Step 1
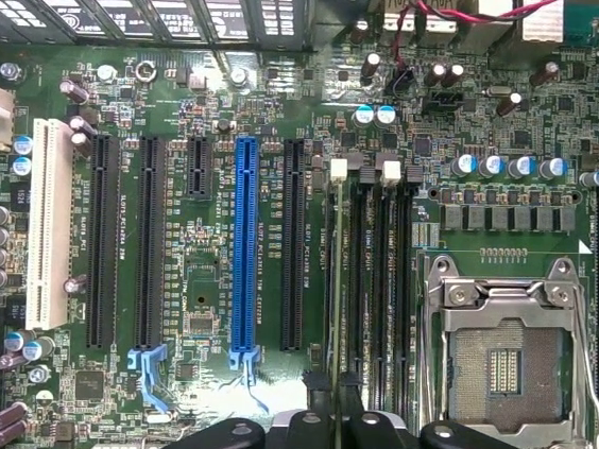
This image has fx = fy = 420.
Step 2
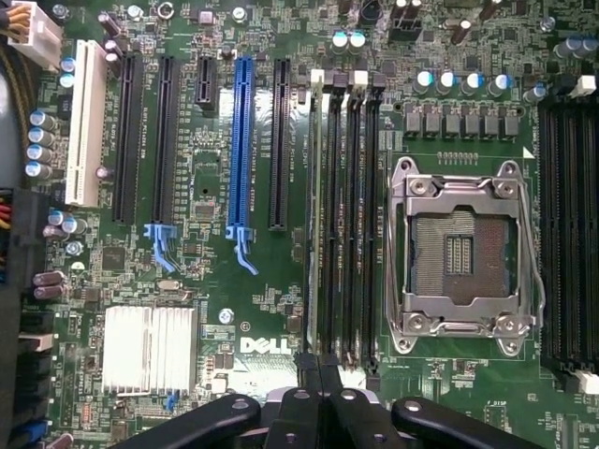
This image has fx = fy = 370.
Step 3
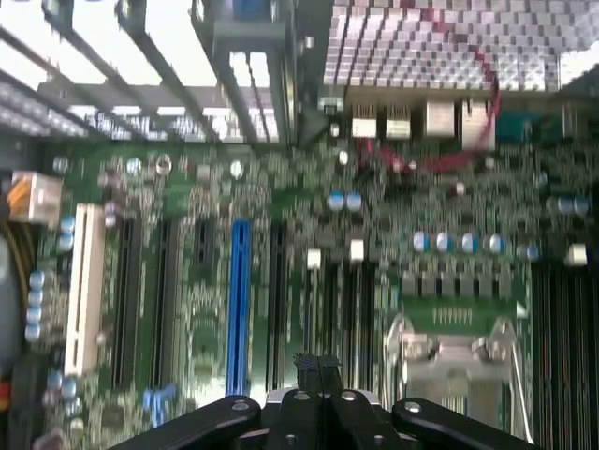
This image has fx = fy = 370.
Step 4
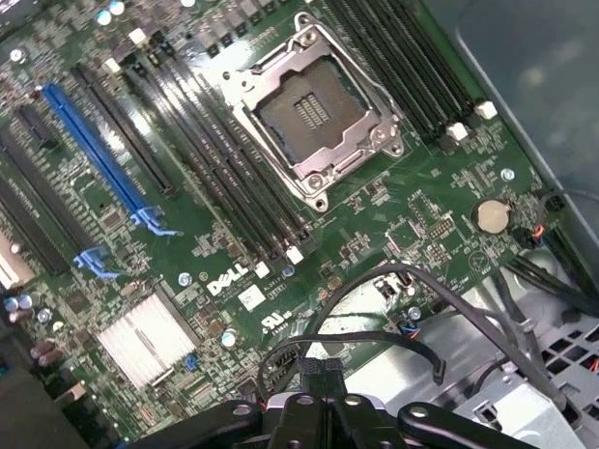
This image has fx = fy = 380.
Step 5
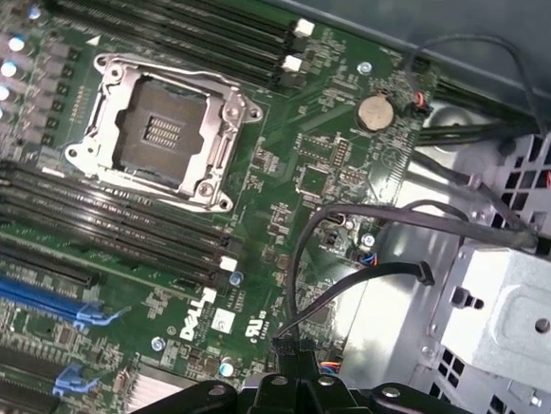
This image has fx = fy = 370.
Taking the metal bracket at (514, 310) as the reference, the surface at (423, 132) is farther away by 9.0 cm.
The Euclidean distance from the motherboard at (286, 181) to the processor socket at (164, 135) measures 7.7 cm.
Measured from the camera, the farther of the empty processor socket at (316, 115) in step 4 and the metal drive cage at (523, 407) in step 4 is the empty processor socket.
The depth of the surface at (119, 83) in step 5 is 21.4 cm.
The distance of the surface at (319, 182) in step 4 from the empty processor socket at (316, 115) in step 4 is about 4.0 cm.
